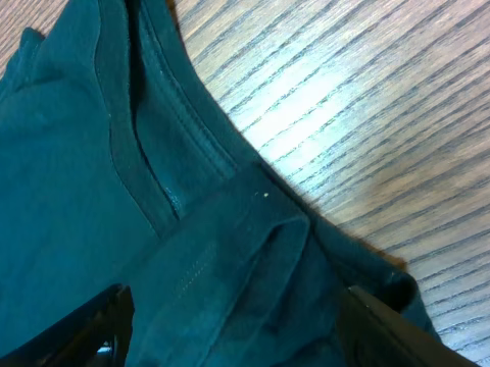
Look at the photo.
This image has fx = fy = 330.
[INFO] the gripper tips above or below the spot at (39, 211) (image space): Below.
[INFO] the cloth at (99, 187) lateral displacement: Left: 7.3 cm.
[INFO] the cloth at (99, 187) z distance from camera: 18.0 cm.
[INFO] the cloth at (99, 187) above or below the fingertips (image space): Above.
